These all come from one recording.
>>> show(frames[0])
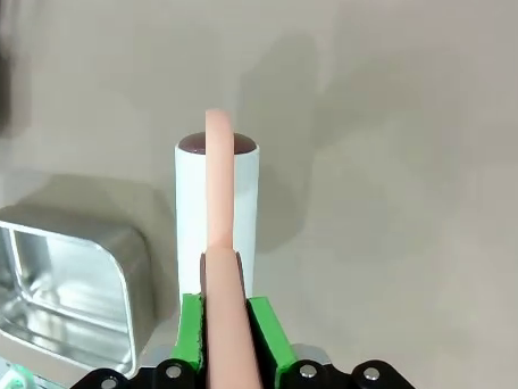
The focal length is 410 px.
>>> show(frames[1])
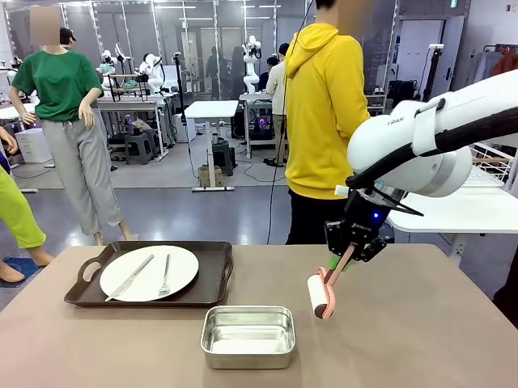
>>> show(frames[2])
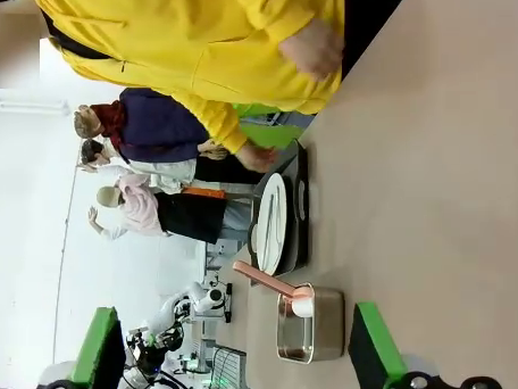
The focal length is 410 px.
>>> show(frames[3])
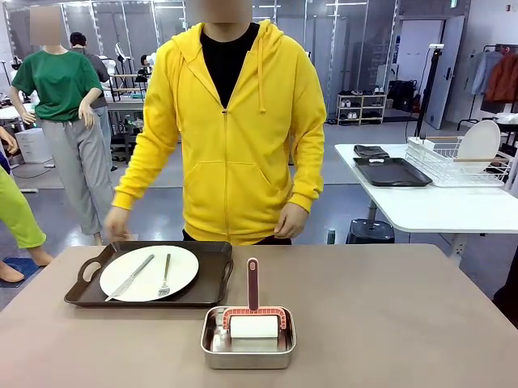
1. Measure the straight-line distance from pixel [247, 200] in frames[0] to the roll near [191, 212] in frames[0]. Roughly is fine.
1 inch
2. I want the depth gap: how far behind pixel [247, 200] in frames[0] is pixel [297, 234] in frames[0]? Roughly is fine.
4 inches
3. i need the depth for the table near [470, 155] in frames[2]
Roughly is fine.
15 inches
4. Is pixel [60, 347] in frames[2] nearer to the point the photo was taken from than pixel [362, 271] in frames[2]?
no
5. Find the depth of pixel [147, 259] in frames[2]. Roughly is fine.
188 inches
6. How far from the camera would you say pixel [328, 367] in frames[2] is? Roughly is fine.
25 inches
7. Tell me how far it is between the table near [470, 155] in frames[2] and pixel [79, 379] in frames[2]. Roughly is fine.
16 inches
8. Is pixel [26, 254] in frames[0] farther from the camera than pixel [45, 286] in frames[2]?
no
